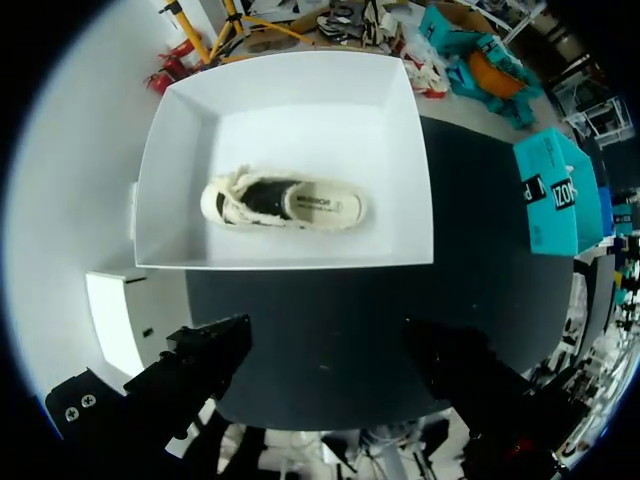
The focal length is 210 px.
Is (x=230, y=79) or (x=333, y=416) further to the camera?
(x=333, y=416)

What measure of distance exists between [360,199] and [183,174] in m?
0.322

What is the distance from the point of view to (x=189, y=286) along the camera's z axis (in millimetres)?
341

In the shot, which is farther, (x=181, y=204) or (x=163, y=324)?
(x=163, y=324)

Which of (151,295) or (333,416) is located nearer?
(333,416)

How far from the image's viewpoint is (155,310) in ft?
2.096

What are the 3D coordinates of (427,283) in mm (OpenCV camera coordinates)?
(183, 68, 347)

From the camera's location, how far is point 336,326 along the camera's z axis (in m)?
0.345

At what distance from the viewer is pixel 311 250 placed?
0.344 metres

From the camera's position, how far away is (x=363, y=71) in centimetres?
24.5

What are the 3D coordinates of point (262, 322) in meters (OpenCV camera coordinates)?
(-0.112, 0.135, 0.343)

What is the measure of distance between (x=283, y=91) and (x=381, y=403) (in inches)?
25.27

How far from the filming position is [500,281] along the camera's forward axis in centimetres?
34.9

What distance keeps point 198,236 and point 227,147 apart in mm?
177

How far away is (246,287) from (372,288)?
21.5 cm

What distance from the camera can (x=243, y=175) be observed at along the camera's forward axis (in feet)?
0.875

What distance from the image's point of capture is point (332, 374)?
0.346 meters

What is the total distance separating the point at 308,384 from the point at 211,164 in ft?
1.516

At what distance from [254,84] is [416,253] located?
14.43 inches

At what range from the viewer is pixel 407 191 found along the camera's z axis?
268mm

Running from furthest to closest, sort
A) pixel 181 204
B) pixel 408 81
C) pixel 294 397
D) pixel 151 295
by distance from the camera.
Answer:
pixel 151 295
pixel 294 397
pixel 181 204
pixel 408 81

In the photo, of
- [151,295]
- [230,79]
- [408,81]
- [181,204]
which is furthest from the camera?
[151,295]

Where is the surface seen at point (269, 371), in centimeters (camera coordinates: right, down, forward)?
(-10.9, 24.1, 34.5)
